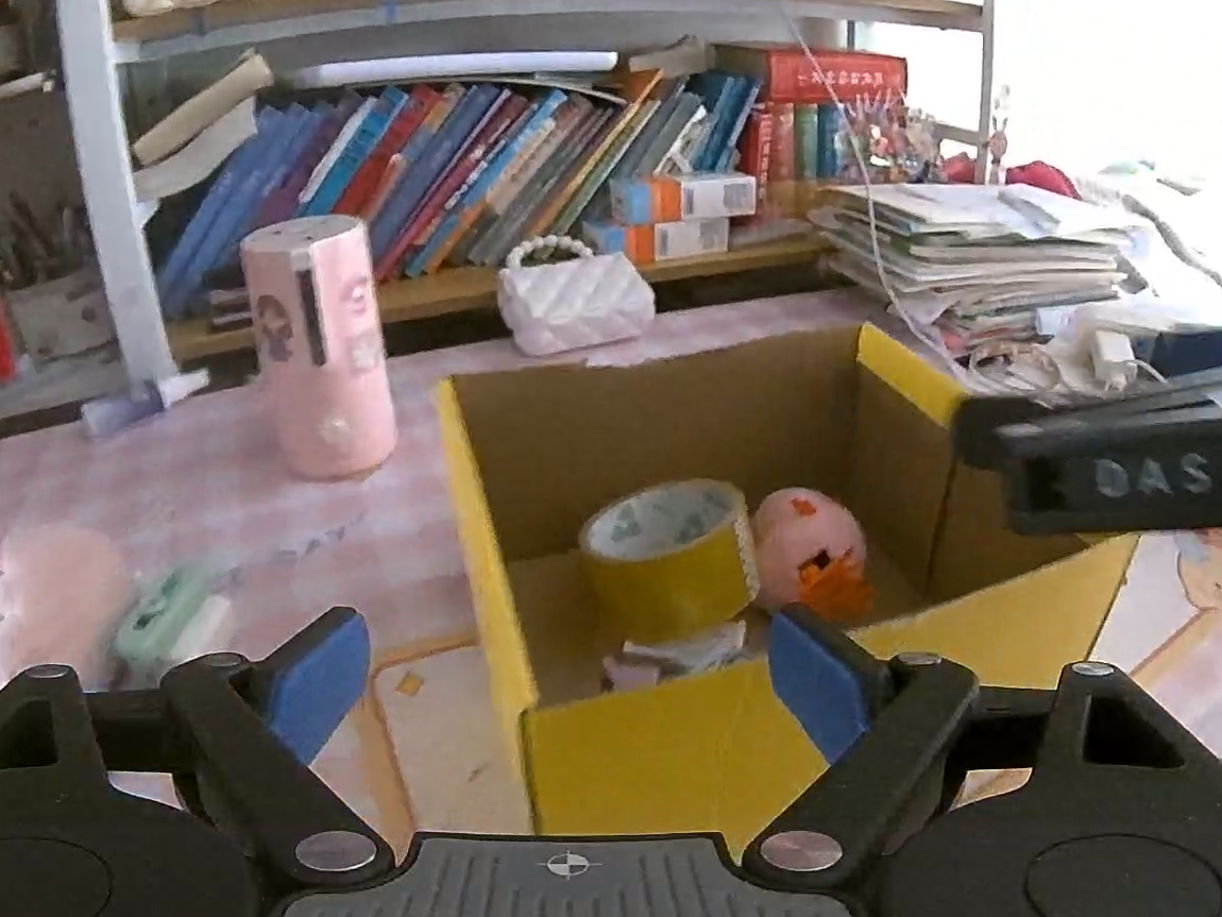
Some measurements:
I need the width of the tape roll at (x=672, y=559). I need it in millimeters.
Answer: 77
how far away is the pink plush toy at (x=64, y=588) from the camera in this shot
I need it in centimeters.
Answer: 32.6
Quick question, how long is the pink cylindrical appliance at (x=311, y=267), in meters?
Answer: 0.171
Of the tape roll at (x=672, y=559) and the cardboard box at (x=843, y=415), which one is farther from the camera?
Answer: cardboard box
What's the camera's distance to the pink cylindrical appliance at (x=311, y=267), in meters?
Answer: 0.447
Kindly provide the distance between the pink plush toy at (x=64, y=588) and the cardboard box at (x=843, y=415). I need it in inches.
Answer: 16.9
